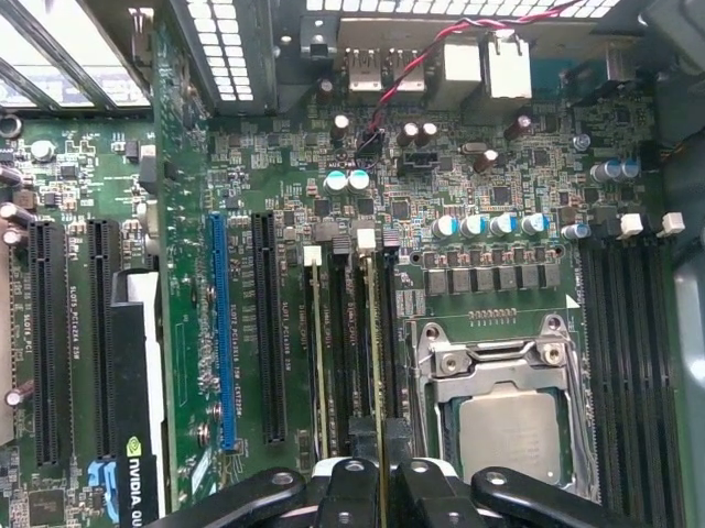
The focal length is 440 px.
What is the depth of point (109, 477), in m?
0.152
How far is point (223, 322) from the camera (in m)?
0.167
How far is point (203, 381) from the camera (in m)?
0.135
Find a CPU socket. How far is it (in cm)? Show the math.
Pixel: (509, 413)
Endpoints: (419, 415), (584, 405)
Apparent size = sqrt((584 - 419)**2 + (415 - 405)**2) = 165 px
True size ~ 7.4 cm
Depth = focal length * true size / apparent size = 440 * 7.4 / 165 = 19.7 cm
